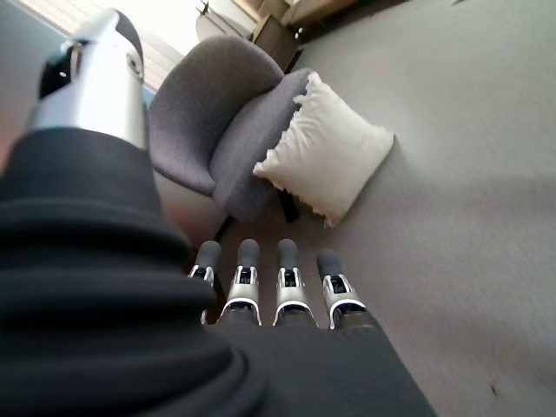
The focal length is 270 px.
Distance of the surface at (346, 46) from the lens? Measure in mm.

1853mm

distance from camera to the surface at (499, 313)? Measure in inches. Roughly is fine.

24in

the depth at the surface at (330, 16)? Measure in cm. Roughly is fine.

216cm

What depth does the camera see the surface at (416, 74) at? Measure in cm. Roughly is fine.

120cm

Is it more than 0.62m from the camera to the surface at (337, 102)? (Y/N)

Y

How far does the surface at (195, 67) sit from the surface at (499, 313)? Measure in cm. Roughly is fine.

152cm

